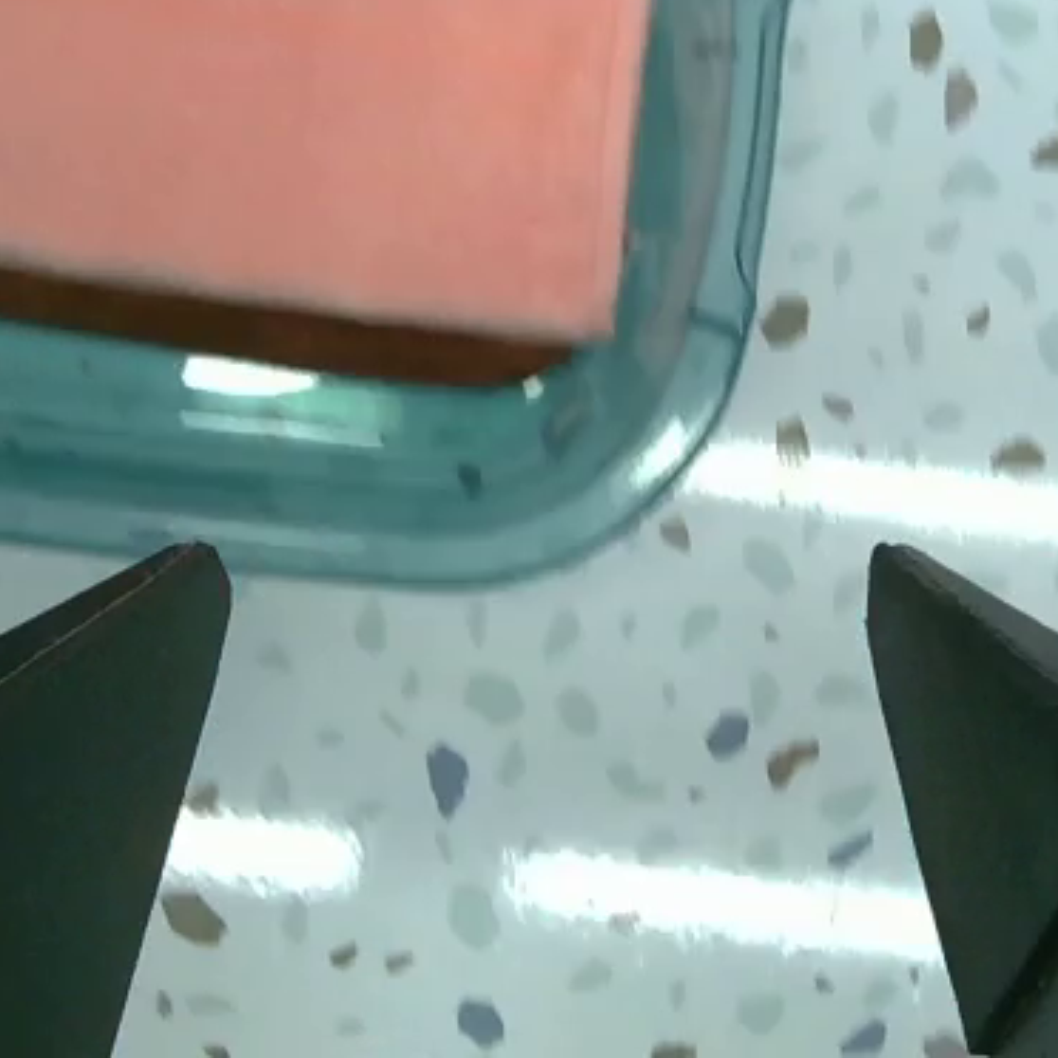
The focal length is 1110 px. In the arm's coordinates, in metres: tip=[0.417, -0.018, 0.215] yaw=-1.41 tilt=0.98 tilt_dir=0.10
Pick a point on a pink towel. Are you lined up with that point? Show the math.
Pink towel: at (86, 69)
Going straight down, the gripper lands at: (518, 551)
Gap right in the picture ≈ -0.123 m
Gap up in the picture ≈ 0.134 m
Picture right, in the arm's axes = (cos(yaw), sin(yaw)) = (cos(-1.41), sin(-1.41)) = (0.160, -0.987)
Picture up, in the arm's axes = (-sin(yaw), cos(yaw)) = (0.987, 0.160)
Move = gap right × picture right + gap up × picture up = -0.123 × (0.160, -0.987) + 0.134 × (0.987, 0.160) = (0.113, 0.143) m
Target = tip + move = (0.417, -0.018) + (0.113, 0.143) = (0.530, 0.125) m
Distance to move = √(0.113² + 0.143²) = 0.182 m
Lined up (within 0.02 m)? 0.182 ≥ 0.02, so no
